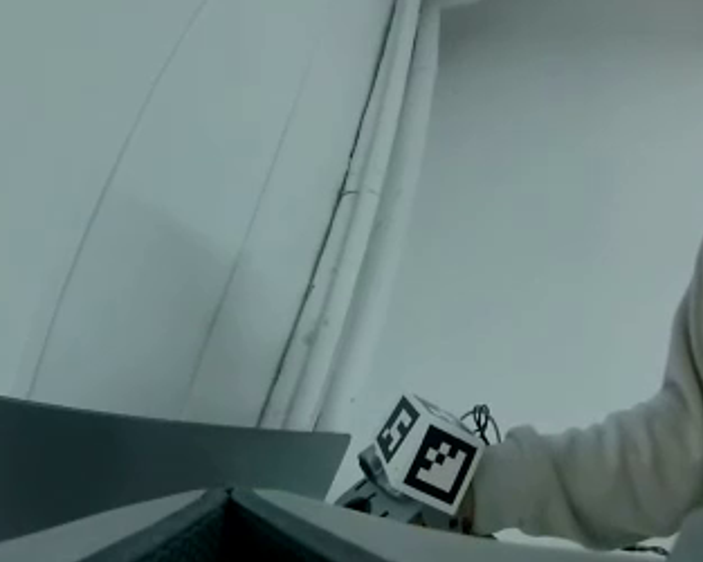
In the depth comparison of pixel <138, 230> and pixel <519, 468>, the closer one is pixel <519, 468>.
Pixel <376, 383> is more remote from the camera than pixel <362, 459> by 29.8 inches.
As the crow flies, pixel <519, 468> to pixel <376, 383> is 31.5 inches.
Pixel <156, 77> appears at a camera distance of 15.5 inches.
In this image, the depth of pixel <55, 333> is roughly 11.8 inches.
Pixel <129, 459> lies at roughly 11.4 inches from the camera.
